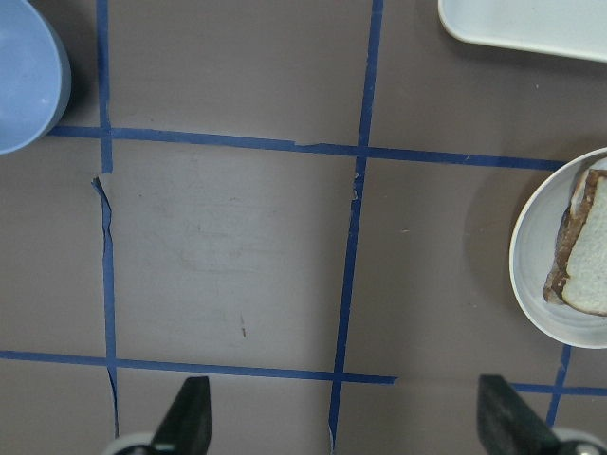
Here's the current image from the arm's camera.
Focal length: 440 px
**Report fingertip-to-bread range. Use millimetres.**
The gap is 362 mm.

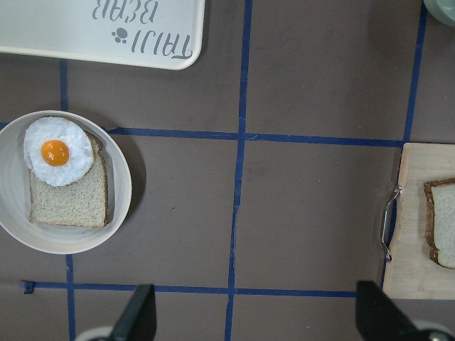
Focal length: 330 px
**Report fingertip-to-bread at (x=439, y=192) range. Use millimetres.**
The gap is 415 mm.

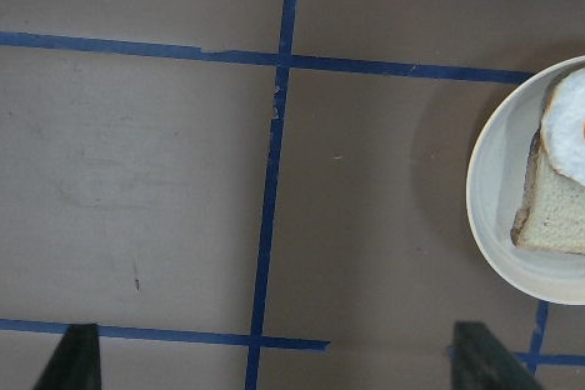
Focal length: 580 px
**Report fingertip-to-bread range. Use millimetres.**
The gap is 386 mm.

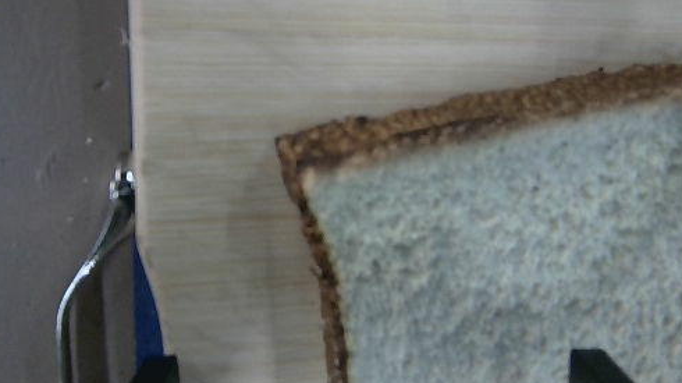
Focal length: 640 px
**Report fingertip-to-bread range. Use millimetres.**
The gap is 50 mm.

